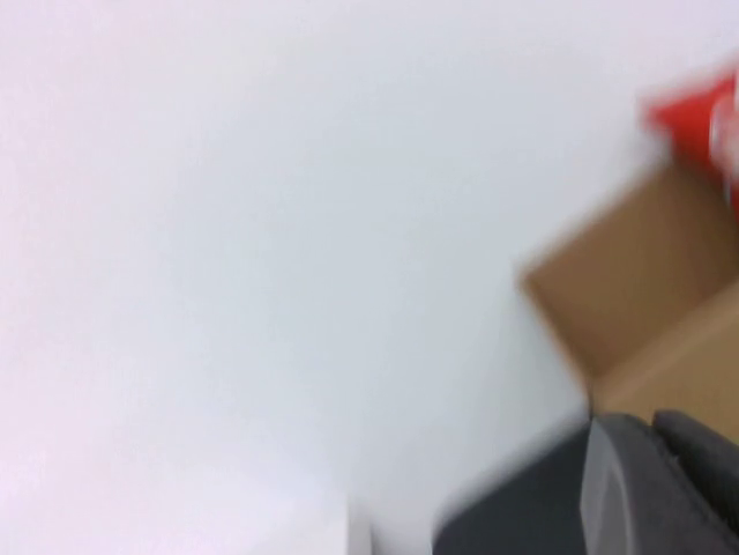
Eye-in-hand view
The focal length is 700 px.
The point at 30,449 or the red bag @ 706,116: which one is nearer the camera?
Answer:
the red bag @ 706,116
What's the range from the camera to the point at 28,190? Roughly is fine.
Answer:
59 centimeters
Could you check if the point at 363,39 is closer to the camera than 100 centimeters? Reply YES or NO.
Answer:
YES
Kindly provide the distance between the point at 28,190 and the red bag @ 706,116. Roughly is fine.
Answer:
54 centimeters
